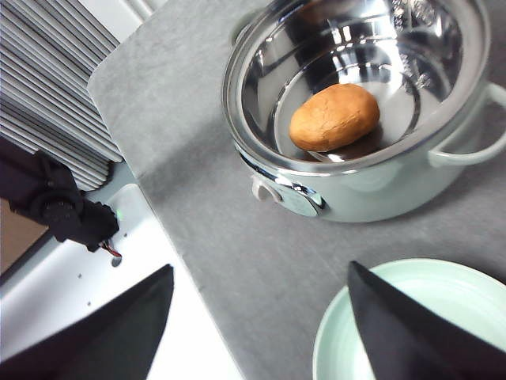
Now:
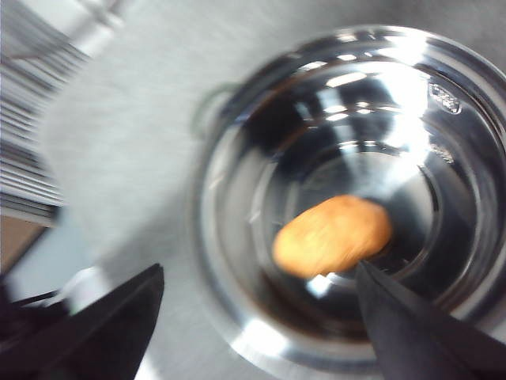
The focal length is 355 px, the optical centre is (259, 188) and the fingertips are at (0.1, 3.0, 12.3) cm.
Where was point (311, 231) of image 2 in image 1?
[318, 105]
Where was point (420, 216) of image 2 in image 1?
[404, 115]
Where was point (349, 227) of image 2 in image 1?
[346, 100]
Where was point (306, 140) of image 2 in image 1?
[322, 63]
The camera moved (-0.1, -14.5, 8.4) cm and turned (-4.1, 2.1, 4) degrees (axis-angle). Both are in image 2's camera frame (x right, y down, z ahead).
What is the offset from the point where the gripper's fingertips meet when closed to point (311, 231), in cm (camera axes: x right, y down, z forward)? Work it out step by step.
Same point in image 1: (318, 105)
Lens distortion: small
Corrected for the turn = (318, 105) rotated by (4.1, -2.1, -4) degrees = (299, 75)
Disparity in y = 75 - 231 = -156 px
Pixels from centre = 75 - 188 = -113 px
Depth = (focal length · move down - pixels from centre · move ahead) / disparity = (355 · (-14.5) - (-113) · 8.4) / (-156) = (-5147.5 - (-949.2)) / (-156) = -4198.3 / (-156) = 26.9 cm
Right of the camera = (x - centre x) · depth / focal length = (311 - 259) · 26.9 / 355 = 3.9 cm
Down from the camera = (y - centre y) · depth / focal length = (231 - 188) · 26.9 / 355 = 3.3 cm
Offset = (right, down, depth) - fingertips = (3.9, 3.3, 26.9) - (0.1, 3.0, 12.3) = (3.8, 0.3, 14.6) cm
Would closing now pinch that exact spot? no
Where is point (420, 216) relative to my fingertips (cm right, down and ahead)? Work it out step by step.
Same point in image 1: (404, 115)
Lens distortion: small
Corrected for the turn = (404, 115) rotated by (4.1, -2.1, -4) degrees = (385, 80)
Disparity in y = 80 - 216 = -136 px
Pixels from centre = 80 - 188 = -108 px
Depth = (focal length · move down - pixels from centre · move ahead) / disparity = (355 · (-14.5) - (-108) · 8.4) / (-136) = (-5147.5 - (-907.2)) / (-136) = -4240.3 / (-136) = 31.2 cm
Right of the camera ≈ 14.0 cm
Down from the camera ≈ 2.4 cm
Offset = (right, down, depth) - fingertips = (14.0, 2.4, 31.2) - (0.1, 3.0, 12.3) = (13.9, -0.6, 18.9) cm
Would closing now pinch that exact spot? no
